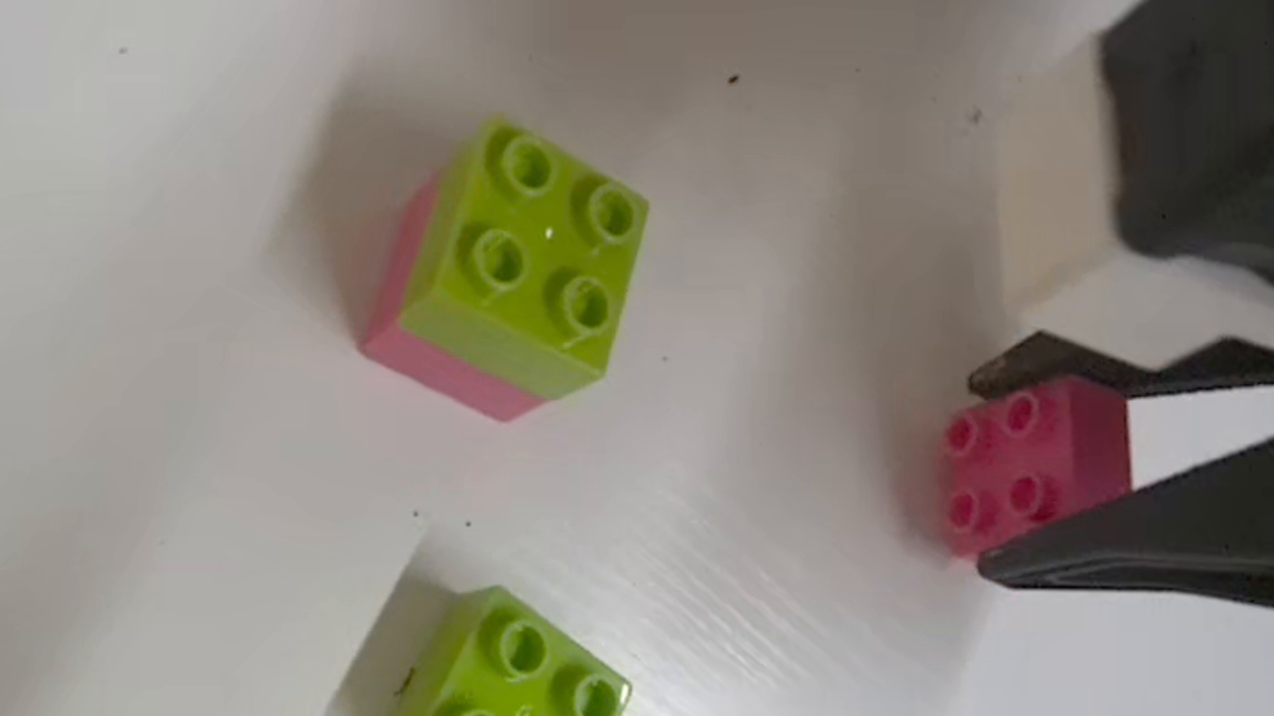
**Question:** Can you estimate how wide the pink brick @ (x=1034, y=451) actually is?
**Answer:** 2.8cm

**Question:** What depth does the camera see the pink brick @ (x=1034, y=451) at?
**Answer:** 25.5cm

